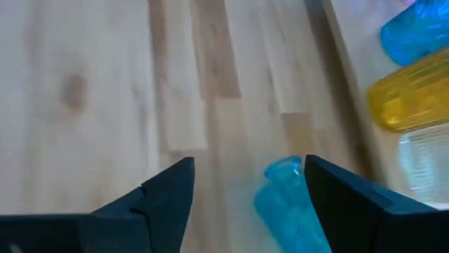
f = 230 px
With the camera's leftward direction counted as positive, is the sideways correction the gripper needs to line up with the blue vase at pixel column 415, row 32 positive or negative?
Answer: Negative.
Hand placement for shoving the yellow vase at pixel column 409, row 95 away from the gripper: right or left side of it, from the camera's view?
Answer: Left.
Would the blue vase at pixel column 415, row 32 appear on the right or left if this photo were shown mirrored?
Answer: Left.
